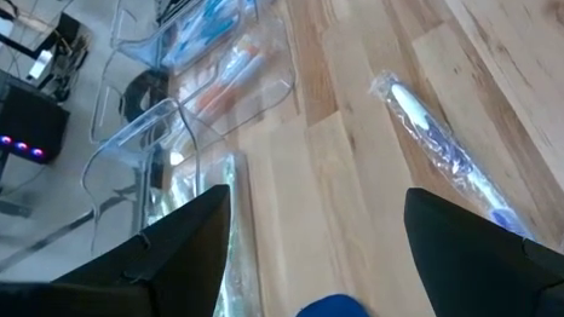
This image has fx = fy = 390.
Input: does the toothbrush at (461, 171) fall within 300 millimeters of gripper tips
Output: yes
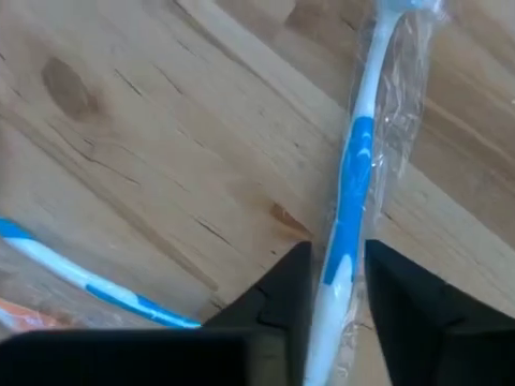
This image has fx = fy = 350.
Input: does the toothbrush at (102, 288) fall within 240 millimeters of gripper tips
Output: yes
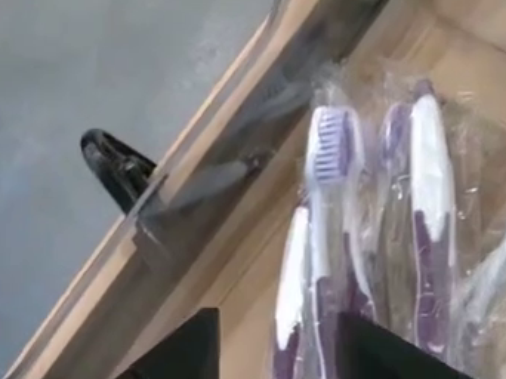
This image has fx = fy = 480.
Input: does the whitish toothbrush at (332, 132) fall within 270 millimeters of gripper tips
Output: yes
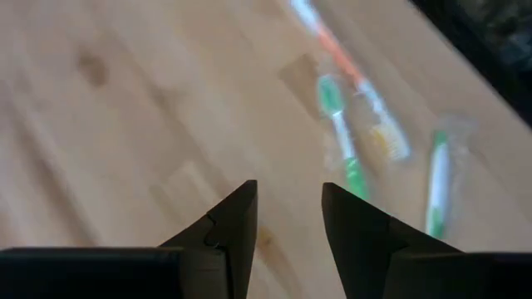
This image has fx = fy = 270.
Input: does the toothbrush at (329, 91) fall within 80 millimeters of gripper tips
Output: no
